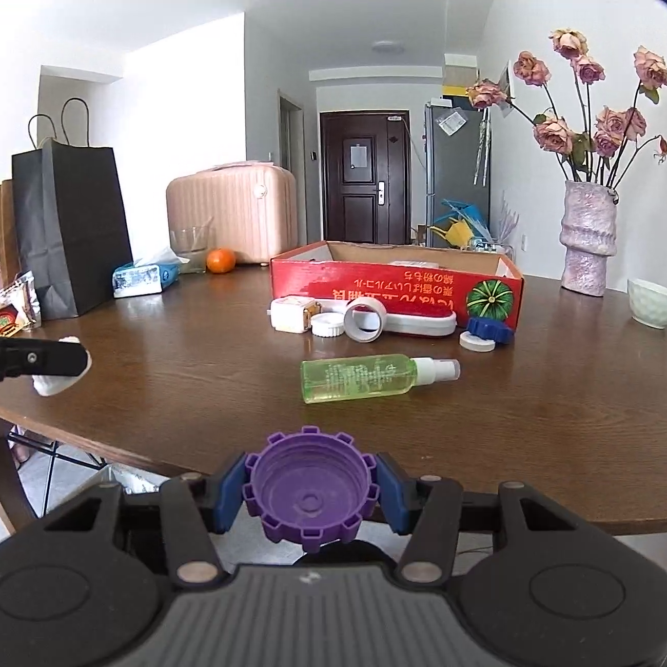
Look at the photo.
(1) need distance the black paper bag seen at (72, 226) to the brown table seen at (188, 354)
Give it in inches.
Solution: Around 15 in.
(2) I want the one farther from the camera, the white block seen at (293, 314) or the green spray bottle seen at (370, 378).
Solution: It would be the white block.
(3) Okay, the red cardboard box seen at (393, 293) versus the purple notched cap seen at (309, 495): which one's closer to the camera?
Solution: The purple notched cap is nearer the lens.
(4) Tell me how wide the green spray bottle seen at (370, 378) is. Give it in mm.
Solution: My estimate is 32 mm.
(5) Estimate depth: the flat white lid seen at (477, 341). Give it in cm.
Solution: Roughly 37 cm.
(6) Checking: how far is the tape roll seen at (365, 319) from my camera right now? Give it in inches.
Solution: I'd say 16 in.
